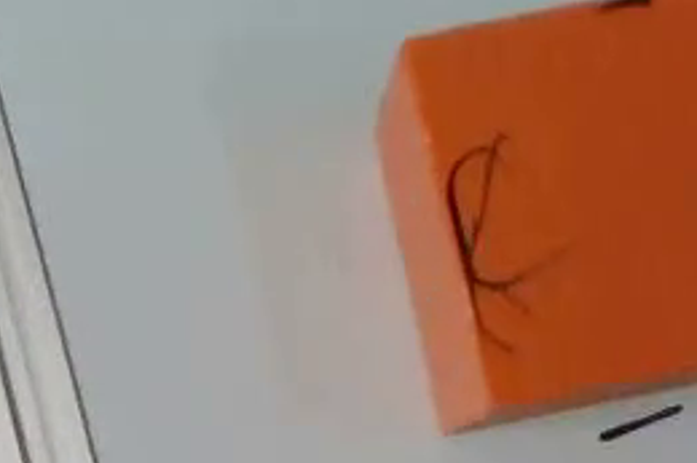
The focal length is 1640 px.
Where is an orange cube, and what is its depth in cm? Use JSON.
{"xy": [617, 228], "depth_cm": 21.5}
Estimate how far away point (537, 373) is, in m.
0.212
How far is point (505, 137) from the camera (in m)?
0.217
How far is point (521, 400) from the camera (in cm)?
21.1
